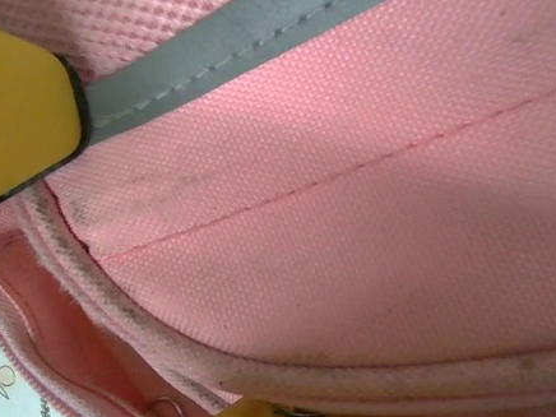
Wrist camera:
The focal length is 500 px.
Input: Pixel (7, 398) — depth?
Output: approximately 17.9 cm
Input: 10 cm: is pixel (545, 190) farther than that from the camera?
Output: nope
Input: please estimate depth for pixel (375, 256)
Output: approximately 7.3 cm
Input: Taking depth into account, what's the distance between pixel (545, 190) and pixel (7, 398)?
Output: approximately 18.9 cm
